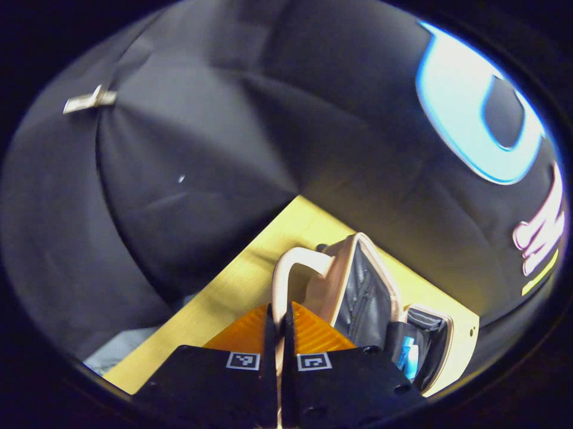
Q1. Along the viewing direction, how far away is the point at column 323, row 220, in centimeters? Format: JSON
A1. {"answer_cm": 46}

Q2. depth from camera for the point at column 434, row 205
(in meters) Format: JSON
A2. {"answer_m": 0.26}

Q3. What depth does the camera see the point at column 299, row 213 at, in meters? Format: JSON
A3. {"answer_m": 0.46}

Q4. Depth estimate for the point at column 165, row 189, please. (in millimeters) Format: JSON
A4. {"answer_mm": 385}

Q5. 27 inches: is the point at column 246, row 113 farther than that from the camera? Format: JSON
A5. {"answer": false}

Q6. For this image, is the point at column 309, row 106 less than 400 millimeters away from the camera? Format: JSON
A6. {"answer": true}

